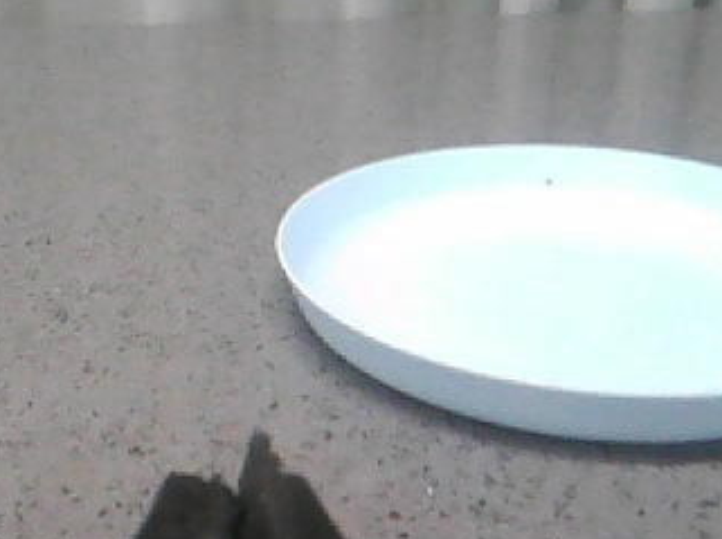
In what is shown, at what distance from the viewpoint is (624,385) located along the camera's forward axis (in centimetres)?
31.0

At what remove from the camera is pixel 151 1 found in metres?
0.733

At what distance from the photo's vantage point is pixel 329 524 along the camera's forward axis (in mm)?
107

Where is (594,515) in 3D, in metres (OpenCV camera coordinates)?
(0.052, 0.056, 0.255)

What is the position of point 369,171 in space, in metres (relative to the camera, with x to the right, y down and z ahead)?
(0.003, -0.036, 0.406)

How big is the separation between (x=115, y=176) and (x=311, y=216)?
12.2 centimetres

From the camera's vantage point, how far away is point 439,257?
0.387 meters

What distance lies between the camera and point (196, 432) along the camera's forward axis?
0.918 ft

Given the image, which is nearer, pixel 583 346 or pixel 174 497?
pixel 174 497

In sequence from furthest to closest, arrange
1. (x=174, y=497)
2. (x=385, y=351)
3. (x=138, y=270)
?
(x=138, y=270)
(x=385, y=351)
(x=174, y=497)

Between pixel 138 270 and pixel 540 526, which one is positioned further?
pixel 138 270

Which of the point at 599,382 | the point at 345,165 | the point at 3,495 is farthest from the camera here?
the point at 345,165

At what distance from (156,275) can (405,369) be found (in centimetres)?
11.6

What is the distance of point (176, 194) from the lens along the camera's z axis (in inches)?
17.31

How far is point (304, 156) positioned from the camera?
1.601ft

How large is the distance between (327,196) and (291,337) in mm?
73

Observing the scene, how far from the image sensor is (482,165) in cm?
43.0

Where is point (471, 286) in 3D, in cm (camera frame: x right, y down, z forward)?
(3.6, 0.6, 36.7)

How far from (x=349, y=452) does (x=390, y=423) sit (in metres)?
0.017

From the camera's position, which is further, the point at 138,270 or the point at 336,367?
the point at 138,270

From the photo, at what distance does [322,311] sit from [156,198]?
0.154 m

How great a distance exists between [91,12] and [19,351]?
482 millimetres

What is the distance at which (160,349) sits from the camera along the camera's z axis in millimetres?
319
